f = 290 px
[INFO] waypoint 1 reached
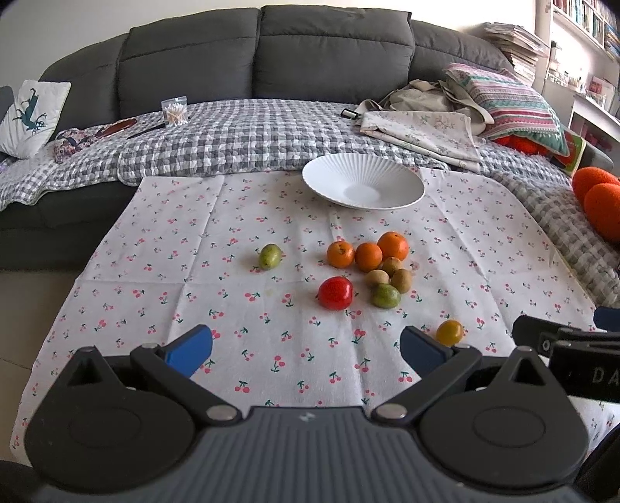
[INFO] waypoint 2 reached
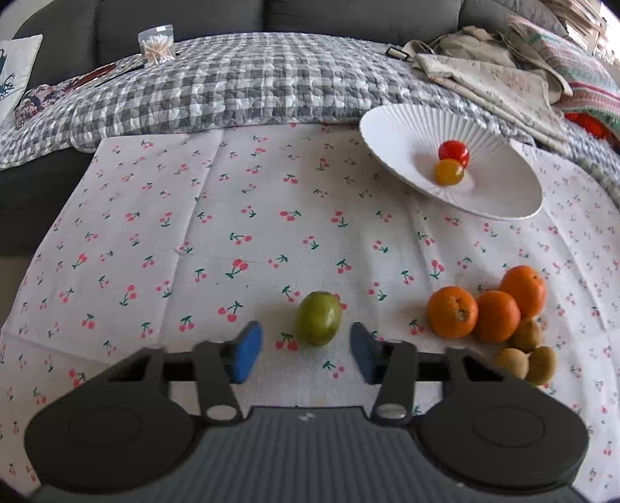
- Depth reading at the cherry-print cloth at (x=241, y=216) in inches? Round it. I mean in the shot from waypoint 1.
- 18 in
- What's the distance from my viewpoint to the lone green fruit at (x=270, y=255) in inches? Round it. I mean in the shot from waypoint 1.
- 14 in
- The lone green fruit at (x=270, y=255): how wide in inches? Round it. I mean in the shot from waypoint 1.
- 1 in
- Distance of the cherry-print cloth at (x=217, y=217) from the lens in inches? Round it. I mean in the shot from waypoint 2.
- 9 in
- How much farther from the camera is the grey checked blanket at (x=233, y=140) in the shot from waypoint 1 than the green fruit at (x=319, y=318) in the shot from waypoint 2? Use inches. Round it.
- 15 in
